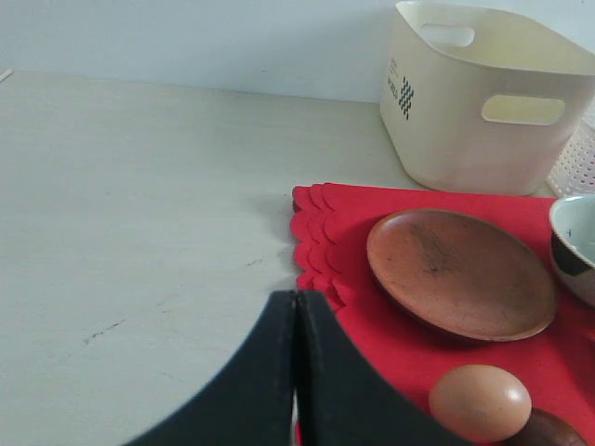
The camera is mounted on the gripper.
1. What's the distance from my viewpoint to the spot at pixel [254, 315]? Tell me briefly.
It's 332 mm away.
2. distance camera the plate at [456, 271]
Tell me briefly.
About 374 mm from the camera.
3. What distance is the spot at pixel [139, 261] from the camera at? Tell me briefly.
The camera is 367 mm from the spot at pixel [139, 261].
